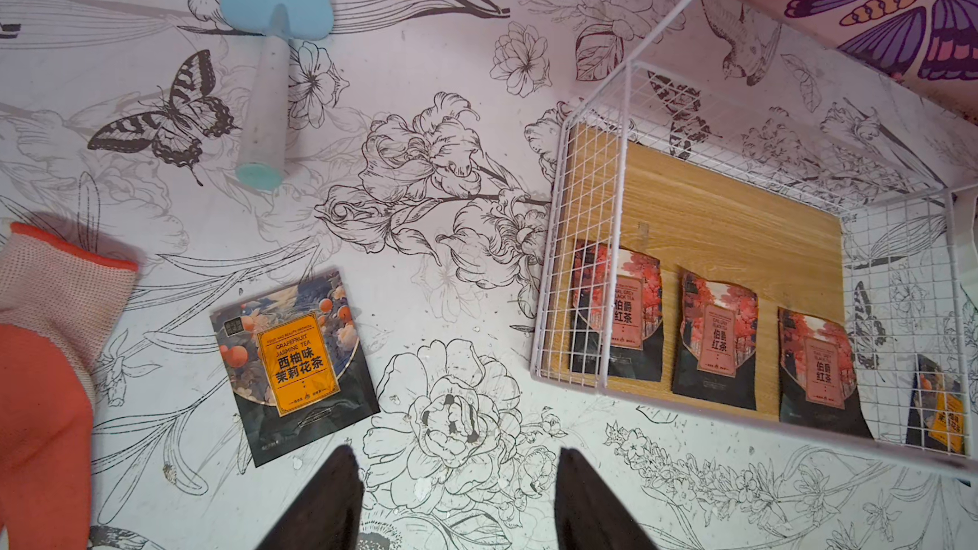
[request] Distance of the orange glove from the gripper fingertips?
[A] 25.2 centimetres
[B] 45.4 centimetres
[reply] A
